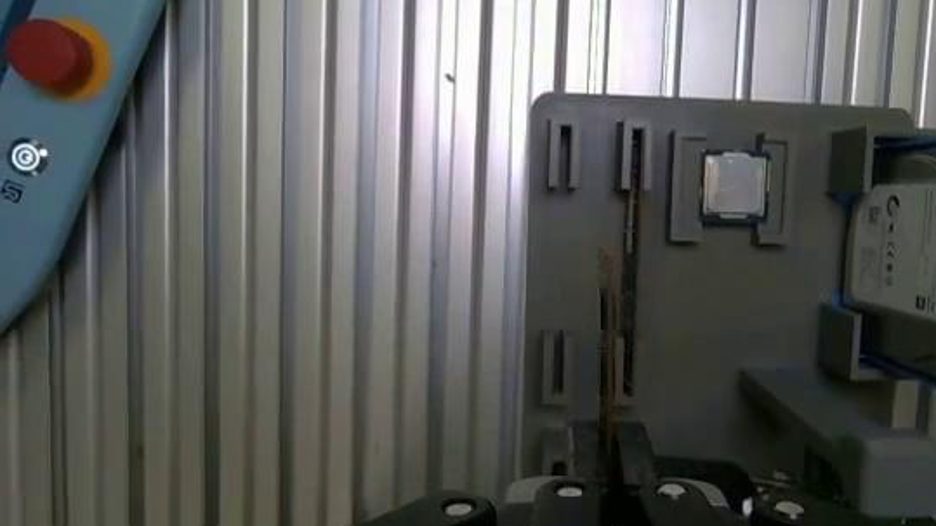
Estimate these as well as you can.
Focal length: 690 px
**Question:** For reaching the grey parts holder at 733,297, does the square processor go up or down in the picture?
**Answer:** Down.

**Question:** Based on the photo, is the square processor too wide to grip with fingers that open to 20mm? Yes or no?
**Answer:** Yes.

